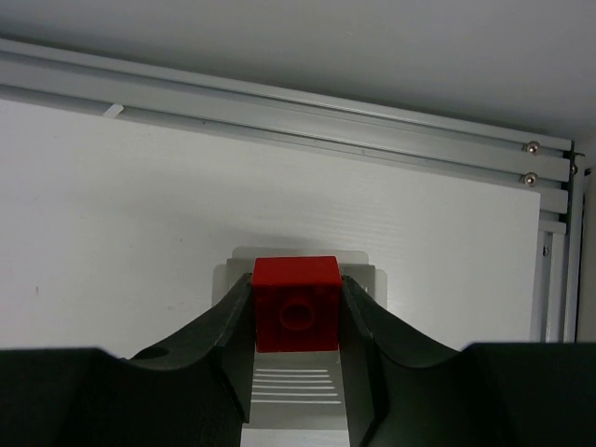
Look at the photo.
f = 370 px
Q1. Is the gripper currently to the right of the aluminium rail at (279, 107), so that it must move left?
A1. yes

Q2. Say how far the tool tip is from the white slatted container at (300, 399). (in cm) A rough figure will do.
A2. about 8 cm

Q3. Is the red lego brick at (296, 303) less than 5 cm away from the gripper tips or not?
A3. yes

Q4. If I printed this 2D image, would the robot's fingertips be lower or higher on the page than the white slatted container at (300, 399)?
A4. higher

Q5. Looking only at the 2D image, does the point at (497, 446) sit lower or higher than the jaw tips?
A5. lower

